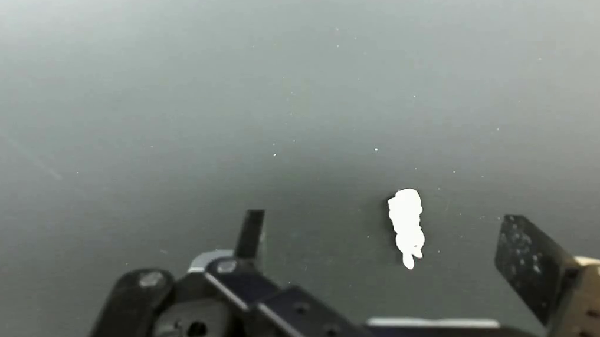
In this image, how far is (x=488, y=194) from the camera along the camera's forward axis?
0.533 metres

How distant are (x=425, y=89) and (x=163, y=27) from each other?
299 millimetres

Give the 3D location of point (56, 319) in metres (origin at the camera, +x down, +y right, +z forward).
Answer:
(0.204, -0.329, 0.582)

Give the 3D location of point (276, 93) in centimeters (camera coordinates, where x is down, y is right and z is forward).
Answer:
(-8.5, -2.7, 49.5)

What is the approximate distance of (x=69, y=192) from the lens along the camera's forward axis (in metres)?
0.528

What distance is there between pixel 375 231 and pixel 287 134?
0.168 meters

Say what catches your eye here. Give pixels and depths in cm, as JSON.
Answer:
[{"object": "white toy", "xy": [407, 224], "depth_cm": 51.7}]

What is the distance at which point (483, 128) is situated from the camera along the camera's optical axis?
51.0 cm

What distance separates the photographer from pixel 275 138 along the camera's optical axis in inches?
20.11

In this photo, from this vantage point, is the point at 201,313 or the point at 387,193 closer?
the point at 201,313

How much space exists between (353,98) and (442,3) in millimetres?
136

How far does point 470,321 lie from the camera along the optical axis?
1.934ft

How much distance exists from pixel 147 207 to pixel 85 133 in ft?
0.365

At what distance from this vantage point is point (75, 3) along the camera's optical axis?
46.4cm

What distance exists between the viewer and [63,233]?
1.784ft

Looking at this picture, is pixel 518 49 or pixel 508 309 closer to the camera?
pixel 518 49

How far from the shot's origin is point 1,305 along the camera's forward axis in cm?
57.4
